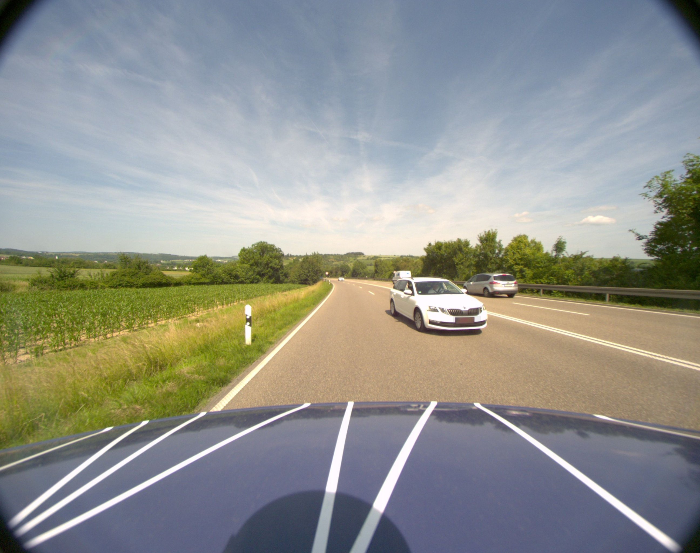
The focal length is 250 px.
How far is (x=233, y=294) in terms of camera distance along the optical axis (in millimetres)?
25505

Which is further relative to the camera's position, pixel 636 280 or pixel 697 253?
pixel 636 280

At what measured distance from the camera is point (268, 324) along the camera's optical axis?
29.0ft

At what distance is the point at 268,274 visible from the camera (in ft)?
207

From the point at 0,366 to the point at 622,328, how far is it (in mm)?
17649

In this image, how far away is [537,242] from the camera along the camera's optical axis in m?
23.6

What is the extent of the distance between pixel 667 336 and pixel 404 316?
6.61 m

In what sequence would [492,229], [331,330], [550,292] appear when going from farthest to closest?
[492,229] > [550,292] > [331,330]

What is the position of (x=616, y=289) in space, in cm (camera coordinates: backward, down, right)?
(-1363, 59, 1468)

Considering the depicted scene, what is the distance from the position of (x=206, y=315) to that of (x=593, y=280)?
2575cm

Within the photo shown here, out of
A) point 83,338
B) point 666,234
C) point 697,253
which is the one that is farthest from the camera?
point 666,234

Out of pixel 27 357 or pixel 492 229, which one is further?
pixel 492 229

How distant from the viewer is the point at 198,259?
47628 millimetres

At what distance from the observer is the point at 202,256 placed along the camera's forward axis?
155ft

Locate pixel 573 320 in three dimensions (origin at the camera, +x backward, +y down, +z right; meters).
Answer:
(-8.77, 1.46, 7.94)

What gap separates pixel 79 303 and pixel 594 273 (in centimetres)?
3523

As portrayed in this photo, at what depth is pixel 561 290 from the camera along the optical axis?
47.3 feet

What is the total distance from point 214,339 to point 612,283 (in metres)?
23.4

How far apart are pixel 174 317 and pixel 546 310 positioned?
18287mm

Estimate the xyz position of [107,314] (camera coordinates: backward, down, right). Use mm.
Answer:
(-12649, 1835, -12572)

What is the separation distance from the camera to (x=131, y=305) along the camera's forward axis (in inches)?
663

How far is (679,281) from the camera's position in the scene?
1127 cm

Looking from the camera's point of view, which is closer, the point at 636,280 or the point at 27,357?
the point at 27,357
